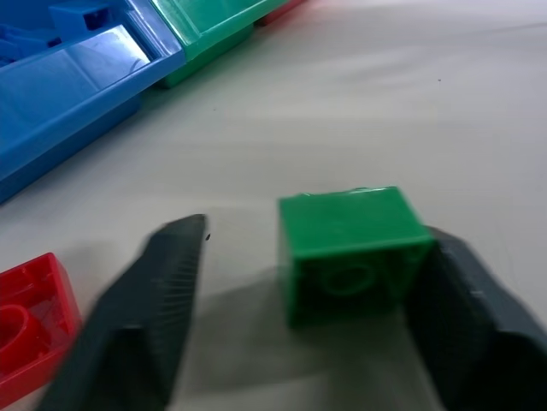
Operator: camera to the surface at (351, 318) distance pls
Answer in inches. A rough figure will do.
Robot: 4 in
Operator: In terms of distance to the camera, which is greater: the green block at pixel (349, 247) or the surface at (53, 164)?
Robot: the surface at (53, 164)
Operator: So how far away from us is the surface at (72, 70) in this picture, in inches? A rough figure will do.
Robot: 5 in
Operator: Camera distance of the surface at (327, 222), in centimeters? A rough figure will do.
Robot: 8 cm
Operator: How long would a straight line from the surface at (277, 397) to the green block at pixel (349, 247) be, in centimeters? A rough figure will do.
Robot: 4 cm
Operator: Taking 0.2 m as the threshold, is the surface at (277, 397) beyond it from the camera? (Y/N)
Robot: N
